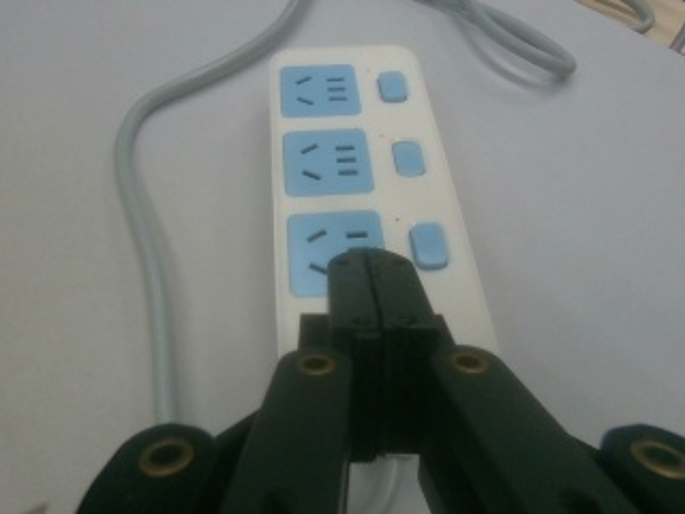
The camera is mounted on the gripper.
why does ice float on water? ice floats because it's less dense than liquid water.
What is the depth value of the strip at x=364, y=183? 0.179 metres
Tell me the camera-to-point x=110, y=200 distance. 0.205 metres
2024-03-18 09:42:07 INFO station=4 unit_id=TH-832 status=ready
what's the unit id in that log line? TH-832
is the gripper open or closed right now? the gripper looks closed, with its fingers together.
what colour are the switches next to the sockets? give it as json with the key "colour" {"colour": "light blue"}
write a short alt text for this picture robot gripper over a power strip on a pale surface
